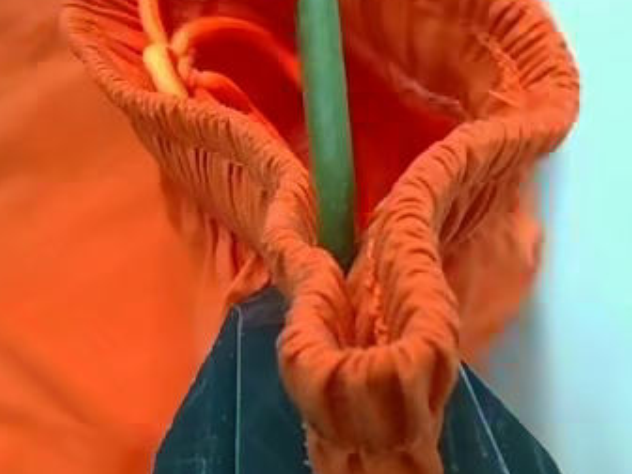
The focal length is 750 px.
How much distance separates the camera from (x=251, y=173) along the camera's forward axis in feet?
0.289

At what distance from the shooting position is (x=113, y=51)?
12.5cm

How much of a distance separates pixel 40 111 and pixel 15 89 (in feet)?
0.049

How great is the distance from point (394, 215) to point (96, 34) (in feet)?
0.265

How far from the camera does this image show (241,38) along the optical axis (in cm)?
13.5

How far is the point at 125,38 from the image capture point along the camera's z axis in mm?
127

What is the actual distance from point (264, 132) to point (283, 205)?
0.044 ft

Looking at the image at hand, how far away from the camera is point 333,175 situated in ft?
0.263

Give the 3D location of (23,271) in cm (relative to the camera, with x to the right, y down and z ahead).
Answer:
(-8.8, 1.0, 21.8)

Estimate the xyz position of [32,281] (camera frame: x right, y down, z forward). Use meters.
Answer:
(-0.084, 0.013, 0.216)

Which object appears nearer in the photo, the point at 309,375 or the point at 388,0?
the point at 309,375

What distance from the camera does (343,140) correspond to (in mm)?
82

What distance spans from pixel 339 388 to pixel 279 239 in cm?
2.1

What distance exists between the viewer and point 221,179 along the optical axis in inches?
3.86

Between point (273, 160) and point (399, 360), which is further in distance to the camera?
point (273, 160)

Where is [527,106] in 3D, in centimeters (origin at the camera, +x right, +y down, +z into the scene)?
(2.5, -1.5, 9.0)

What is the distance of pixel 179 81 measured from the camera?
0.397 ft

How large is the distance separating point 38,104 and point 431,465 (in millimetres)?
221

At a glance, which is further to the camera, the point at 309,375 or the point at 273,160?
the point at 273,160

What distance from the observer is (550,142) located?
3.38 inches

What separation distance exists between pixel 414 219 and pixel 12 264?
18.2 cm
